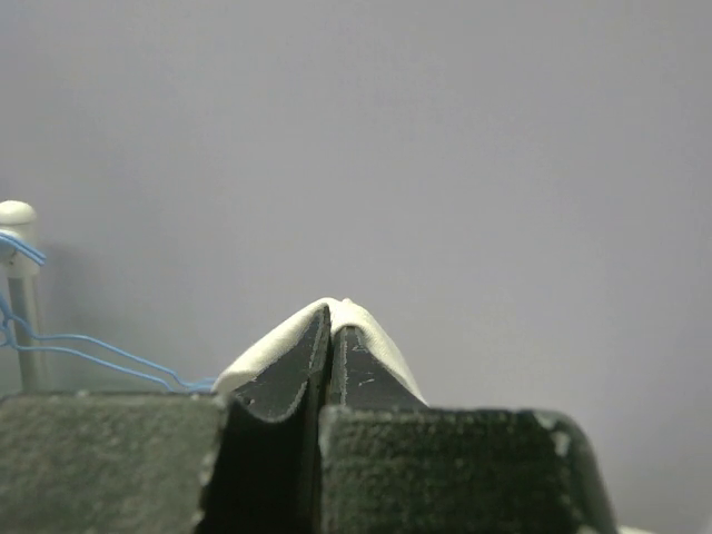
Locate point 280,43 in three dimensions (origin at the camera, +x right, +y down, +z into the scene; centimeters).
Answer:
(-6.3, -19.4, 37.2)

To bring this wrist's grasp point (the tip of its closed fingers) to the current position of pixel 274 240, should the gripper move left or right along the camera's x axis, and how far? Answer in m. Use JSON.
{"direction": "left", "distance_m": 0.076}

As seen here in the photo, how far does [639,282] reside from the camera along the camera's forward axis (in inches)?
20.92

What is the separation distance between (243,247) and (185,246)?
0.185 feet

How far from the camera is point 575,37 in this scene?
391mm

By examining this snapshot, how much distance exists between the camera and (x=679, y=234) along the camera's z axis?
512 mm

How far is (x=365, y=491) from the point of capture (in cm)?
3.0

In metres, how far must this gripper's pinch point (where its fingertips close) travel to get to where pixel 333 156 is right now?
0.300

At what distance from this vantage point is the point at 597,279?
1.714 ft

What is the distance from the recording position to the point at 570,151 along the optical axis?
1.469 ft

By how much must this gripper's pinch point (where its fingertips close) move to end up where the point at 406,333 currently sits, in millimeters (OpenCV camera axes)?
(68, 57, 368)

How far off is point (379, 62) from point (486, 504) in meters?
0.413

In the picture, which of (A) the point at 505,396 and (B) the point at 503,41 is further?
(A) the point at 505,396

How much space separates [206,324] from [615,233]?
474mm

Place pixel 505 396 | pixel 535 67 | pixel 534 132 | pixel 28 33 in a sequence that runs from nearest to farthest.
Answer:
pixel 28 33 < pixel 535 67 < pixel 534 132 < pixel 505 396

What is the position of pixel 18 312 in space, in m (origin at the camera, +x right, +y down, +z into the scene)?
(-0.305, 0.038, 0.390)

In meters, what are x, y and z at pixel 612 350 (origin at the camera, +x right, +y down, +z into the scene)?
(0.341, 0.107, 0.570)

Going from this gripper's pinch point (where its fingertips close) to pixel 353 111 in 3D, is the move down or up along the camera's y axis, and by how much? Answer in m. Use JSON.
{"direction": "up", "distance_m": 0.165}

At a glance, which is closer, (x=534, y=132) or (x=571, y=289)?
(x=534, y=132)

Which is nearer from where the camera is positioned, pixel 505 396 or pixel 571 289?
pixel 571 289

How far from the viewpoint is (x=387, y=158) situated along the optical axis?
42.8cm

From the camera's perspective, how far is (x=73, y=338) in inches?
17.57

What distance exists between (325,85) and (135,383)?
37.8 centimetres

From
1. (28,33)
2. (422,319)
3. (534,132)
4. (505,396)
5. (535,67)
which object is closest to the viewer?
(28,33)

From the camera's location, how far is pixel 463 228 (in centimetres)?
47.2

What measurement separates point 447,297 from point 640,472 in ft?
1.467

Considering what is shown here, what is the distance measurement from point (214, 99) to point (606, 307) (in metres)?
0.508
